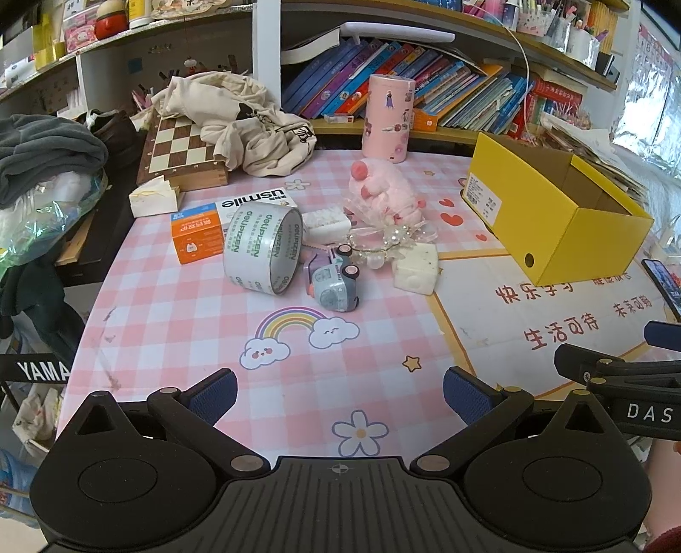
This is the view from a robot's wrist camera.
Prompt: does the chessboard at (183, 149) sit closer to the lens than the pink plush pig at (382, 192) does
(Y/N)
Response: N

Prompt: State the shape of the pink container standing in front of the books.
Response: Cylindrical

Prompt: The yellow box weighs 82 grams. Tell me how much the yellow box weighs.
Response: The yellow box weighs 82 grams.

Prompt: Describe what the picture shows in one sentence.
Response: A black gripper faces a cluttered desk with a pink checked cover, holding a roll of tape, a pink plush toy, a yellow box, a chessboard and other small items, with a shelf of books behind.

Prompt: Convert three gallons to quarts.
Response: Three gallons is equal to 12 quarts.

